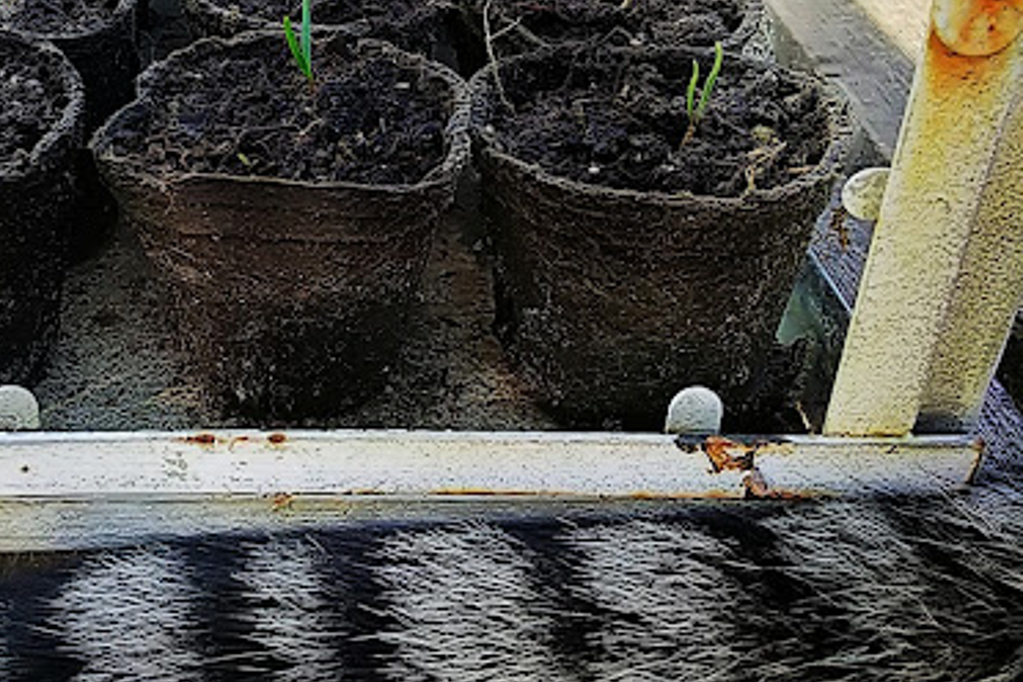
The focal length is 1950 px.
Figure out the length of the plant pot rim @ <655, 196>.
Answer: ~0.079 meters
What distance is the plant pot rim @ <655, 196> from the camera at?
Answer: ~0.384 meters
